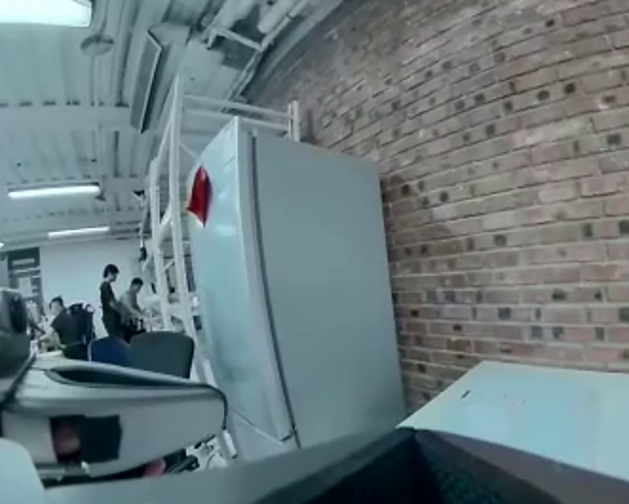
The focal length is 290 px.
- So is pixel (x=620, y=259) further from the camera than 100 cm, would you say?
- No.
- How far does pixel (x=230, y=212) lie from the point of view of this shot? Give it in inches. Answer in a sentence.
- Pixel (x=230, y=212) is at a depth of 29.8 in.
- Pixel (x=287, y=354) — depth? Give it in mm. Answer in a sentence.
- Pixel (x=287, y=354) has a depth from the camera of 747 mm.
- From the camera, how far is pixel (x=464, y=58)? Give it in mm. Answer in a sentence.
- The camera sees pixel (x=464, y=58) at a depth of 798 mm.
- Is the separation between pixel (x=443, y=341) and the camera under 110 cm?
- Yes.
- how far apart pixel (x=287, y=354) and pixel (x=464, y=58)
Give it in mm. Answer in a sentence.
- Measured in 3D, the distance from pixel (x=287, y=354) to pixel (x=464, y=58) is 1083 mm.
